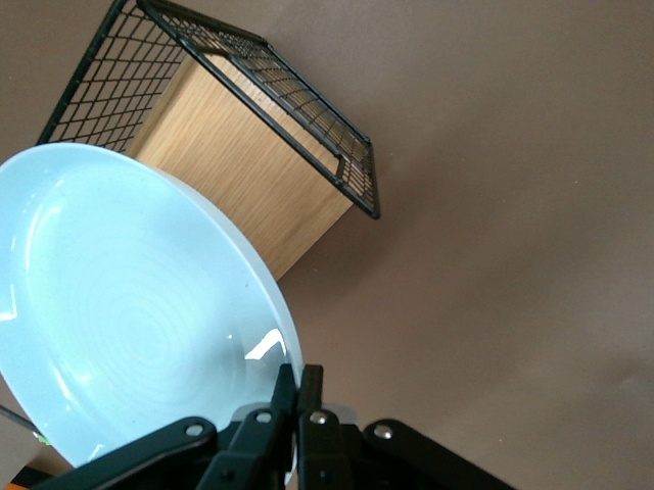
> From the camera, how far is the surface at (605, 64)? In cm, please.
38.6 cm
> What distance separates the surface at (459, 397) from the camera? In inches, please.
22.4 in
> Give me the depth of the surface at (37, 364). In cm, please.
19.3 cm
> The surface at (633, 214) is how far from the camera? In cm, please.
44.3 cm
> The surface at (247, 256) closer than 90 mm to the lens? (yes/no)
no
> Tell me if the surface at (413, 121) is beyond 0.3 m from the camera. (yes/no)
yes
